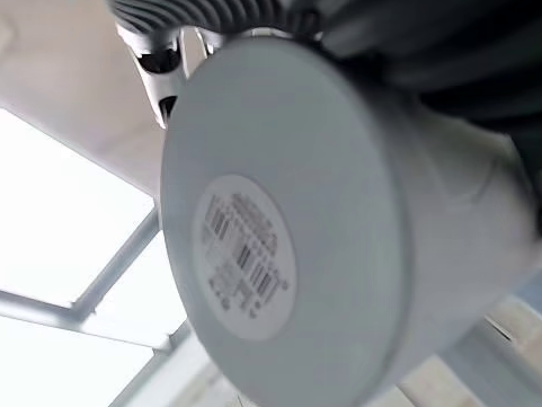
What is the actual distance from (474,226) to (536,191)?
2.0 cm

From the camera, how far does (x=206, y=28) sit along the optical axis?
0.263 feet

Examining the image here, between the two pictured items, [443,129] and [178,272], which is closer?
[443,129]

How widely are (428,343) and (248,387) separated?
46 mm

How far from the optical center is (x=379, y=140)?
0.06 metres

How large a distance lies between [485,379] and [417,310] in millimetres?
46

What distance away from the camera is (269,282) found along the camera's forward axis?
78mm

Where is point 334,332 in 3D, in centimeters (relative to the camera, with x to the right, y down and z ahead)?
(1.3, 2.6, 6.8)

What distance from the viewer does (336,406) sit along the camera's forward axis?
0.07 meters

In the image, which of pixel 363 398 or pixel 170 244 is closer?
pixel 363 398

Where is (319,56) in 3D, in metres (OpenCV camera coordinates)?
(0.008, -0.025, 0.062)

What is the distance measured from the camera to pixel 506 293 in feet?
0.27

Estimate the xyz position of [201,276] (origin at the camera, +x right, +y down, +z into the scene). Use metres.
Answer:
(-0.019, 0.020, 0.093)

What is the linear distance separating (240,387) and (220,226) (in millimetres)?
42

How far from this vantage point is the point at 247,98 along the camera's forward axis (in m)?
0.07

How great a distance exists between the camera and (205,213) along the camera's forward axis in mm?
89

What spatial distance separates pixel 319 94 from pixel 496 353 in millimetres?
77

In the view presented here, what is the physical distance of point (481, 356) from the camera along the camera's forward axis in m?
0.08

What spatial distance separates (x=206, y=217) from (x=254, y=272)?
0.063 ft

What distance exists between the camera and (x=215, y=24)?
77mm
